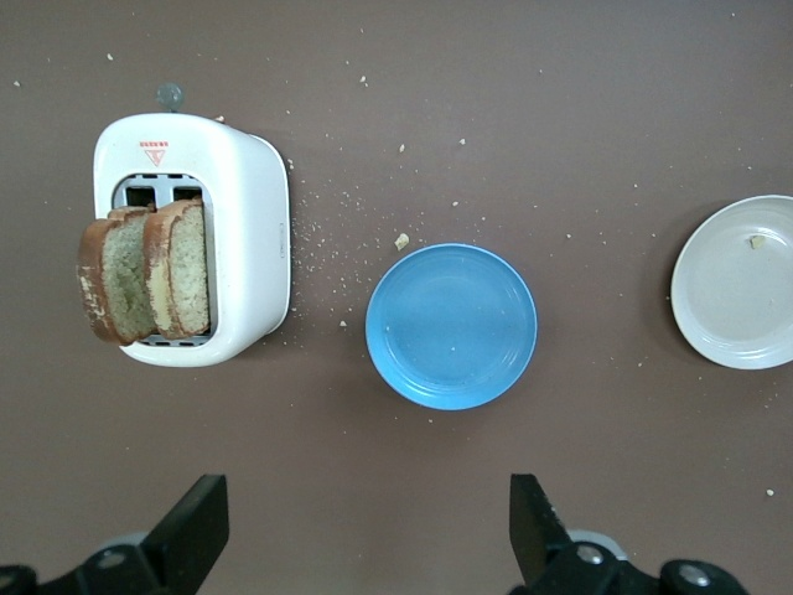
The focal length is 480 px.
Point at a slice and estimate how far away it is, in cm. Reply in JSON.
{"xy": [175, 248], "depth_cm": 35.7}
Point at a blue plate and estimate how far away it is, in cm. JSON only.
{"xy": [452, 312], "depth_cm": 56.9}
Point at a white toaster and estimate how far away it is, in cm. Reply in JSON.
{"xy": [161, 160], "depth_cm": 39.7}
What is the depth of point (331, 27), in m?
0.521
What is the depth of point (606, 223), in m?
0.548
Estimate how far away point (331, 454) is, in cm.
61.5
